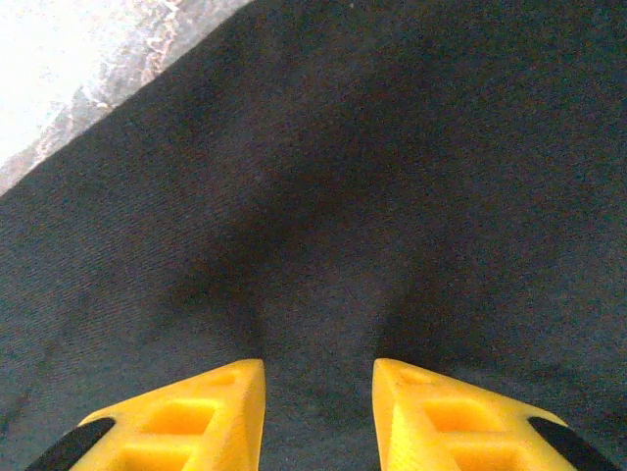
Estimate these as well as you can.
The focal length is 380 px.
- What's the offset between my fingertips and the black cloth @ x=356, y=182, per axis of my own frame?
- right by 1 cm, then up by 5 cm, then forward by 1 cm
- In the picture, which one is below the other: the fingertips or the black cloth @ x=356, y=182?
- the fingertips
